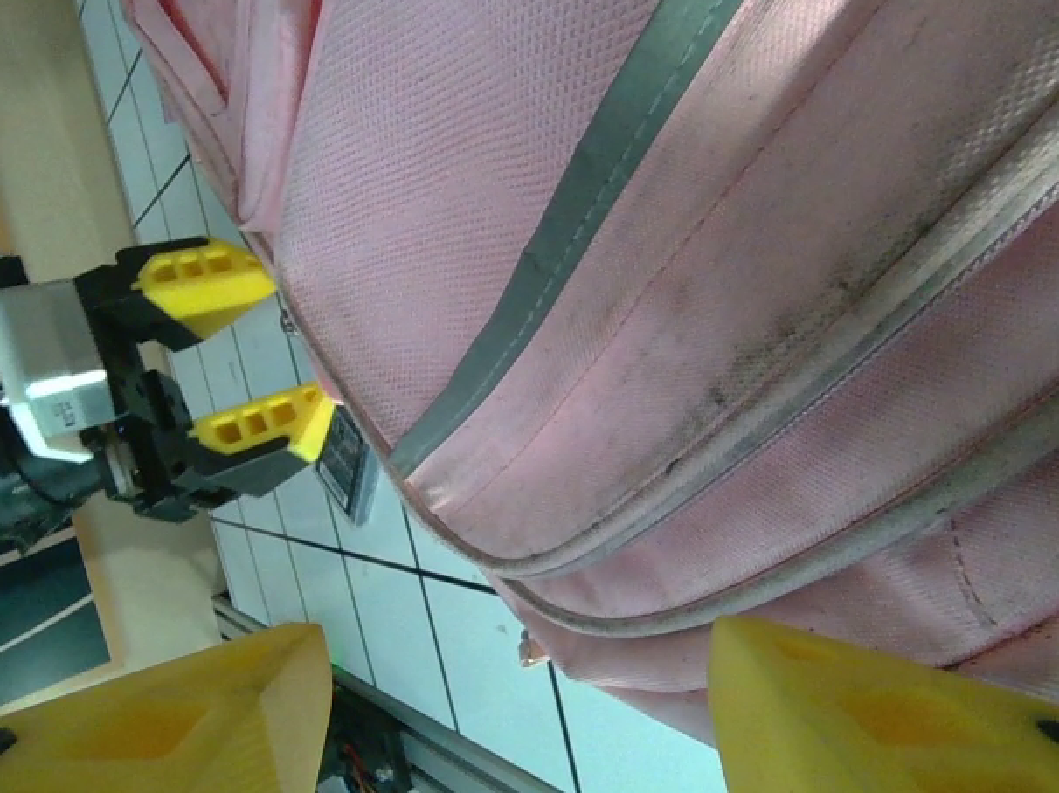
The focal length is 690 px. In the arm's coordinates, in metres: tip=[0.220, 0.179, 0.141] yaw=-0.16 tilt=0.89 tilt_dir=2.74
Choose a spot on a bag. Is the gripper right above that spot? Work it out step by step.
Bag: pixel (668, 271)
Going straight down, the gripper lands at: (770, 519)
Gap right in the image ≈ -0.019 m
Gap up in the image ≈ 0.047 m
Image right, in the arm's axes = (cos(yaw), sin(yaw)) = (cos(-0.16), sin(-0.16)) = (0.987, -0.159)
Image up, in the arm's axes = (-sin(yaw), cos(yaw)) = (0.159, 0.987)
Move = gap right × image right + gap up × image up = -0.019 × (0.987, -0.159) + 0.047 × (0.159, 0.987) = (-0.011, 0.049) m
Goal = tip + move = (0.220, 0.179) + (-0.011, 0.049) = (0.209, 0.228) m
Distance to move = √((-0.011)² + 0.049²) = 0.050 m
Lined up (within 0.02 m)? 0.050 ≥ 0.02, so no
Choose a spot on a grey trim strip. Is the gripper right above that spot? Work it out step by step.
Grey trim strip: pixel (684, 28)
Going straight down, the gripper lands at: (770, 519)
Gap right in the image ≈ -0.006 m
Gap up in the image ≈ 0.083 m
Image right, in the arm's axes = (cos(yaw), sin(yaw)) = (cos(-0.16), sin(-0.16)) = (0.987, -0.159)
Image up, in the arm's axes = (-sin(yaw), cos(yaw)) = (0.159, 0.987)
Move = gap right × image right + gap up × image up = -0.006 × (0.987, -0.159) + 0.083 × (0.159, 0.987) = (0.007, 0.083) m
Goal = tip + move = (0.220, 0.179) + (0.007, 0.083) = (0.227, 0.262) m
Distance to move = √(0.007² + 0.083²) = 0.083 m
Lined up (within 0.02 m)? 0.083 ≥ 0.02, so no
